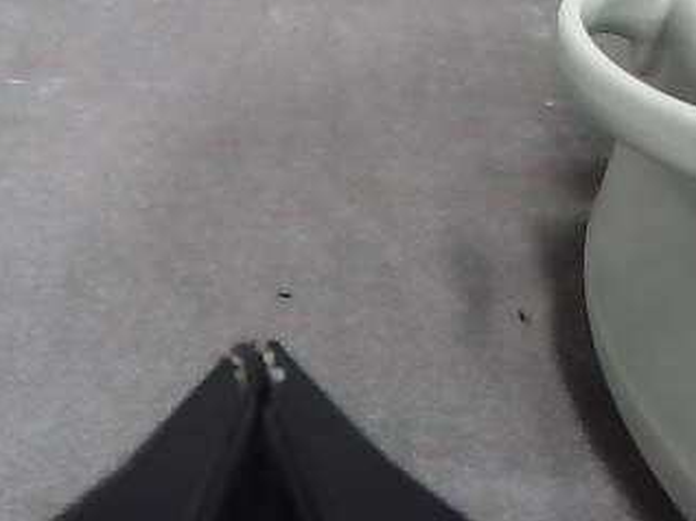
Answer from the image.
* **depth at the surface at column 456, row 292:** 320 mm.
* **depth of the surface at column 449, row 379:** 291 mm.
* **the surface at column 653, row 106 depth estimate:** 175 mm.
